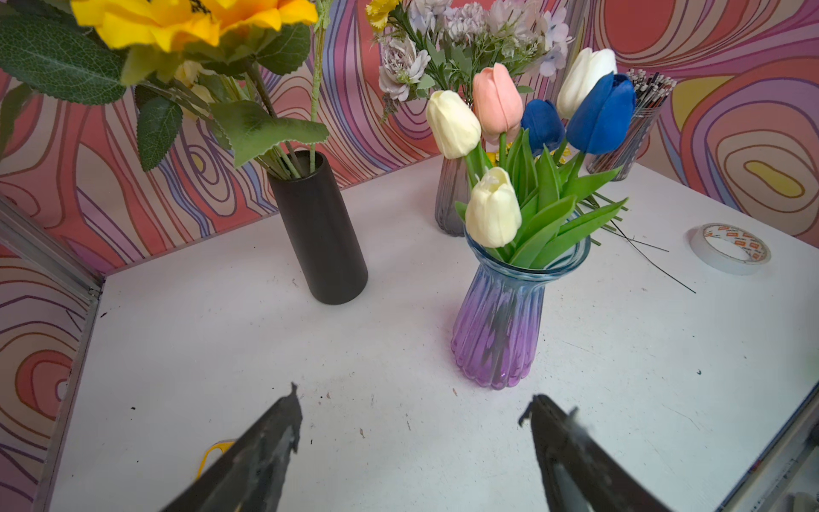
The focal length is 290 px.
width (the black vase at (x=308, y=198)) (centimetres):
8.1
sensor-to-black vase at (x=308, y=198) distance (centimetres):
33.3
